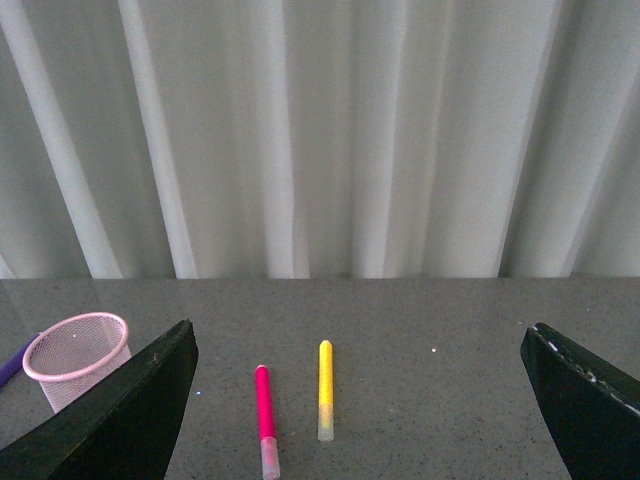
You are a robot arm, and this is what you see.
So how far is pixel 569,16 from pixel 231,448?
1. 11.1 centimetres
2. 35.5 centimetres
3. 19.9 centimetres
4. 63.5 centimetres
4
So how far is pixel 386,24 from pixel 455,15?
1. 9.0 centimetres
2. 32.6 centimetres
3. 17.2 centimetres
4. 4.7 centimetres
1
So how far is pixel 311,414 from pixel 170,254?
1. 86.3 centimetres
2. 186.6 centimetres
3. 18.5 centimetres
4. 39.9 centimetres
4
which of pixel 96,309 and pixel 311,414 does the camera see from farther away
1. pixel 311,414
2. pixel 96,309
2
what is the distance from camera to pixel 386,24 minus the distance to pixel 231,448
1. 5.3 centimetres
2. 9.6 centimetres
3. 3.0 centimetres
2
